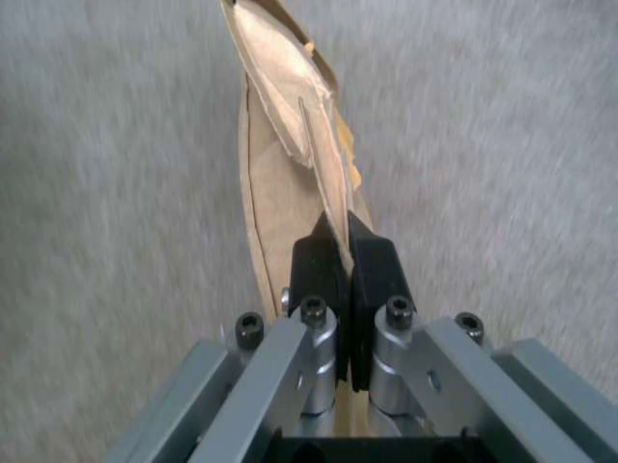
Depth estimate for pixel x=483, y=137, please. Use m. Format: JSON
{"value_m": 0.236}

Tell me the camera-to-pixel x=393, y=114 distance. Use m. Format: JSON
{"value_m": 0.238}

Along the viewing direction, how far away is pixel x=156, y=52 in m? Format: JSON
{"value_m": 0.245}

